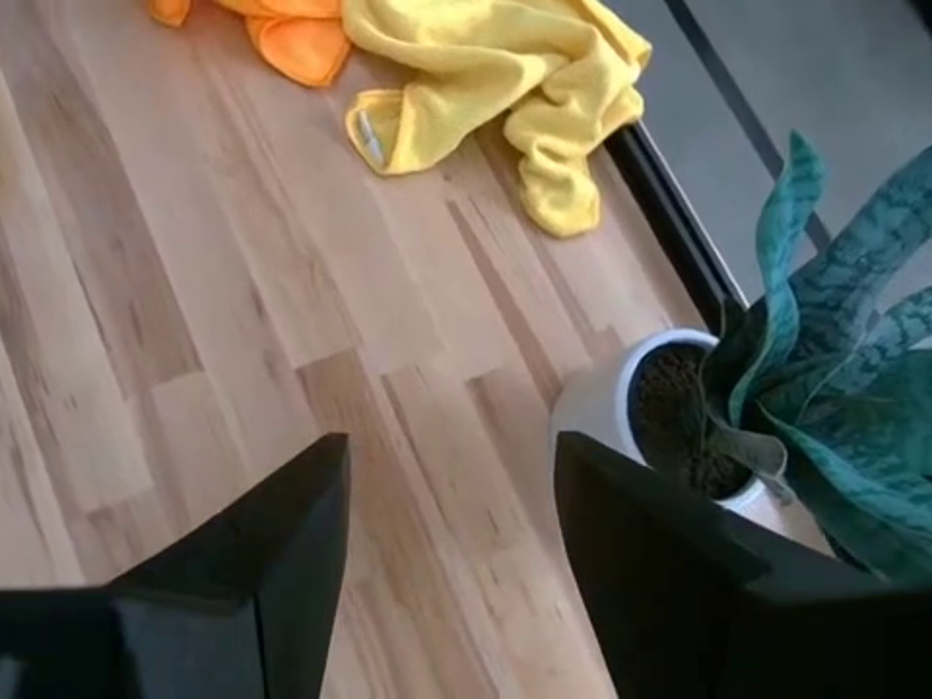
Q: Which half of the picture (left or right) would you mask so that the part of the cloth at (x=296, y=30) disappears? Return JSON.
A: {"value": "left"}
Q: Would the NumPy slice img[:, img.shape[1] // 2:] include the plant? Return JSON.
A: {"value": "yes"}
